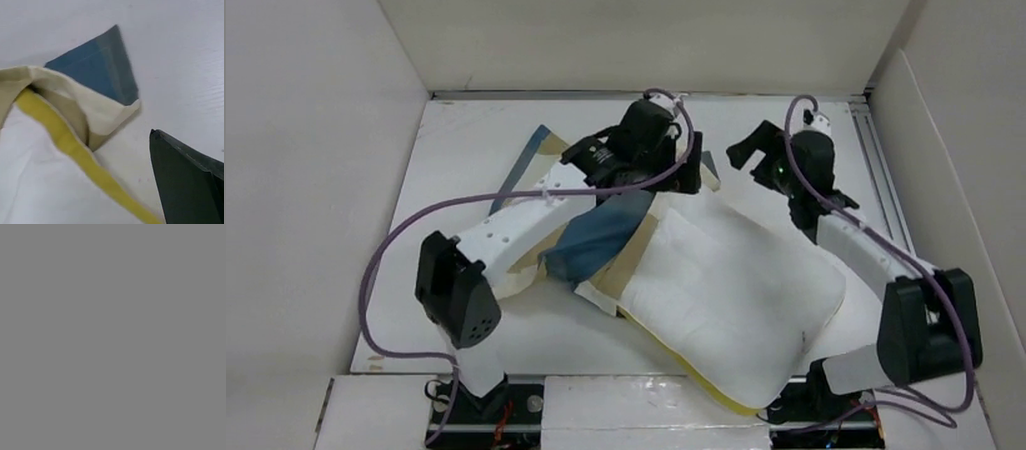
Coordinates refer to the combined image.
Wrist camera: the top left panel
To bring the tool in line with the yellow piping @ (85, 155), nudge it right.
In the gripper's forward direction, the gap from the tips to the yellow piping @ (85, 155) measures 6.6 cm.
